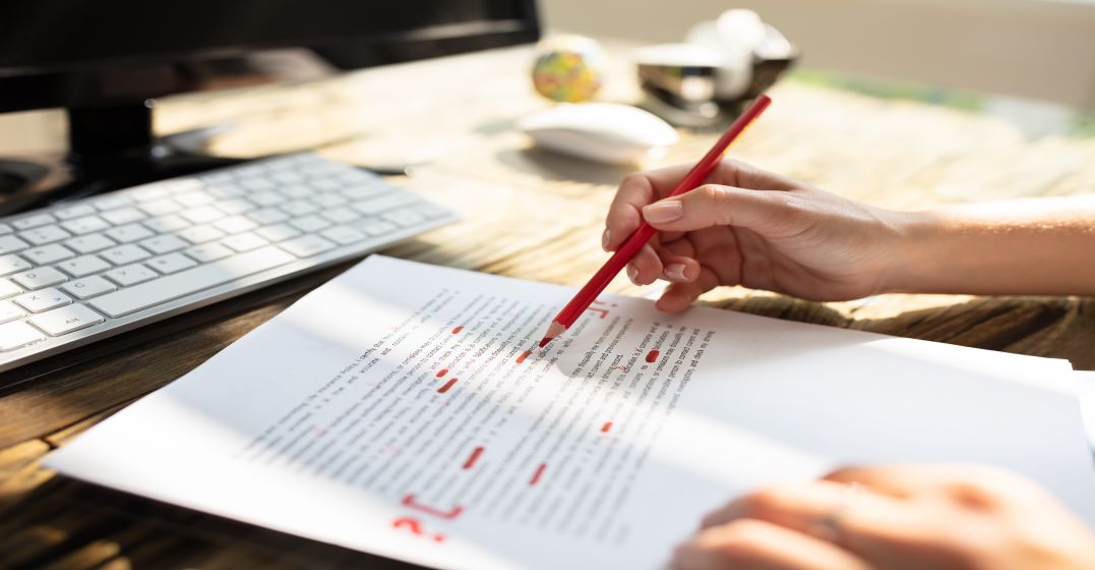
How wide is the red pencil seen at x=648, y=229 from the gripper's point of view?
0.7 cm
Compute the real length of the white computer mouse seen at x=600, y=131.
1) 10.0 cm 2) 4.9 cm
1
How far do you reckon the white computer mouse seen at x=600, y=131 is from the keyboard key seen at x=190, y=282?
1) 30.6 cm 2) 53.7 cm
1
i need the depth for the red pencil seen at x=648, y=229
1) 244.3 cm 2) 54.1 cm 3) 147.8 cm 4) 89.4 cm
2
